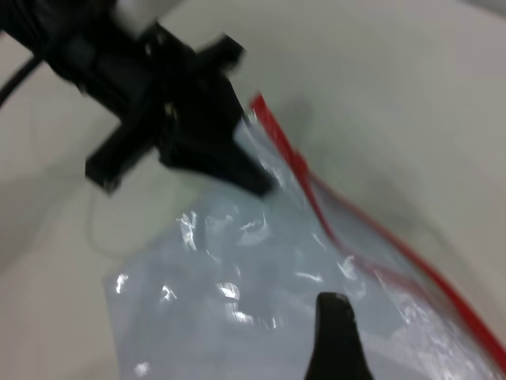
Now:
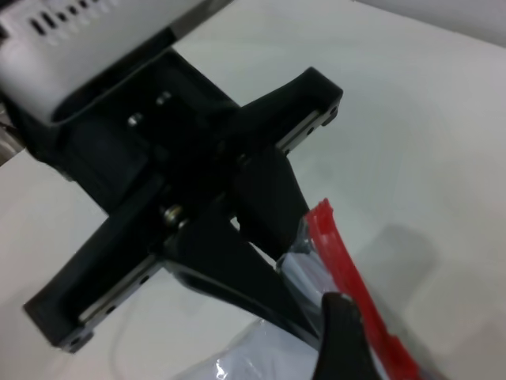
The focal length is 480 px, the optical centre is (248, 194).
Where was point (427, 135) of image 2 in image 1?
[316, 50]
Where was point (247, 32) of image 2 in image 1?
out of view
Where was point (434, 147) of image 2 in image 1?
[321, 59]
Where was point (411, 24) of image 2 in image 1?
out of view
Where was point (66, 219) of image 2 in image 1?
[18, 135]
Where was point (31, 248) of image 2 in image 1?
out of view
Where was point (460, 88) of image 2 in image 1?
[342, 11]
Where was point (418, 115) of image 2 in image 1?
[310, 34]
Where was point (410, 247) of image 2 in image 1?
[301, 132]
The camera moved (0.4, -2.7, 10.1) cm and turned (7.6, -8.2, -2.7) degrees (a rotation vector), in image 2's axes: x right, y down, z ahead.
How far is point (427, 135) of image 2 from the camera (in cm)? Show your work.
In image 1: (316, 50)
Lens distortion: small
Without the rotation = (316, 50) rotated by (-7.6, 8.2, 2.7) degrees = (390, 119)
Shift in x = 390 − 427 = -37 px
Pixels from centre = 390 − 248 = 142 px
Depth = (focal length × move right − pixels from centre × move ahead) ÷ shift = (480 × 0.4 − 142 × 10.1) ÷ (-37) = (192 − 1434.2) ÷ (-37) = -1242.2 ÷ (-37) = 33.6 cm
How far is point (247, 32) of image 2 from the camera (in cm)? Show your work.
In image 1: out of view, so can't triangulate
Estimated depth ≈ 56.3 cm
